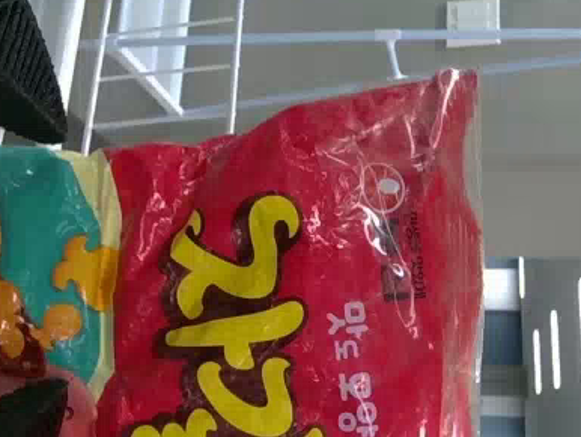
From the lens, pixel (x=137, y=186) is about 18 cm away.
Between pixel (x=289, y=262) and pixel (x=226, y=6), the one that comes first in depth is pixel (x=289, y=262).
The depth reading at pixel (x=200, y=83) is 154 cm.
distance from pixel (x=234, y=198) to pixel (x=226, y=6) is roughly 155 cm
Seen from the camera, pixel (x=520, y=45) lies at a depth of 135 cm.
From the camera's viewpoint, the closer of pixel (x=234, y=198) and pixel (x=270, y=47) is pixel (x=234, y=198).
